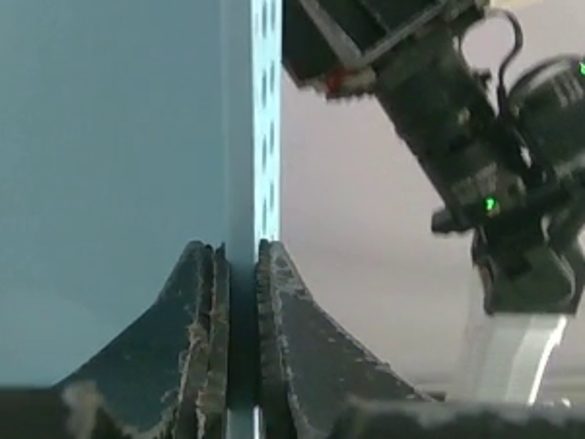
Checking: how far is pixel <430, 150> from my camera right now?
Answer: Along the camera's viewing axis, pixel <430, 150> is 45.9 cm out.
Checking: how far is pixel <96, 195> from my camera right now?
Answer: Along the camera's viewing axis, pixel <96, 195> is 23.1 cm out.
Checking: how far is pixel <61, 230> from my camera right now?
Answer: Along the camera's viewing axis, pixel <61, 230> is 23.5 cm out.
